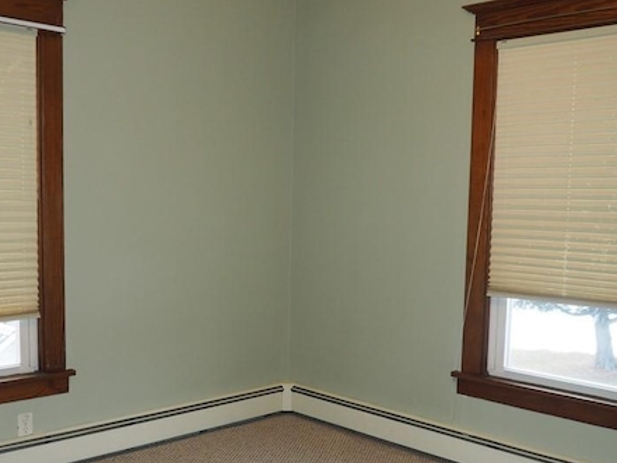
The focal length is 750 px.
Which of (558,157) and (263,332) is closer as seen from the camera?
(558,157)

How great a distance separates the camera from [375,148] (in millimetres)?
4228

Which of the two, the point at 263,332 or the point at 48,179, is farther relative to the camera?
the point at 263,332

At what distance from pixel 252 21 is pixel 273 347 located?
195 centimetres

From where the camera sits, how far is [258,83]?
4448 millimetres

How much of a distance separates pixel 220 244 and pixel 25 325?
3.98 ft

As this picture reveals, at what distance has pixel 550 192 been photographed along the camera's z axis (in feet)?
11.5

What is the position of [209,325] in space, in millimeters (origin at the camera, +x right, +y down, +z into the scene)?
(-571, 538, 4254)

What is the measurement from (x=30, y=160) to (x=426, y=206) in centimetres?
201

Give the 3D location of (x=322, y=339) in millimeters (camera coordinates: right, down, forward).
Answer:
(84, 654, 4520)

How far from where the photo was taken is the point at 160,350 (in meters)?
4.02

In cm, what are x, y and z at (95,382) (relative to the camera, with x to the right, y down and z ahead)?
(-109, 77, 374)

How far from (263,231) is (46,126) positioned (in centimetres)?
149

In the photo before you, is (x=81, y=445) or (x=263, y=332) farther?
(x=263, y=332)

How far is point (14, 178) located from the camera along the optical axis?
341 centimetres

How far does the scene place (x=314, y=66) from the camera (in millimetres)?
4534

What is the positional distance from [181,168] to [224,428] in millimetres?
1518

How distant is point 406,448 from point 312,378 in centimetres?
79

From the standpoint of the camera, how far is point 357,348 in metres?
4.33

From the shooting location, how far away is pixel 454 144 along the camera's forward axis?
3.89 meters

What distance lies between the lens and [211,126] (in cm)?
421
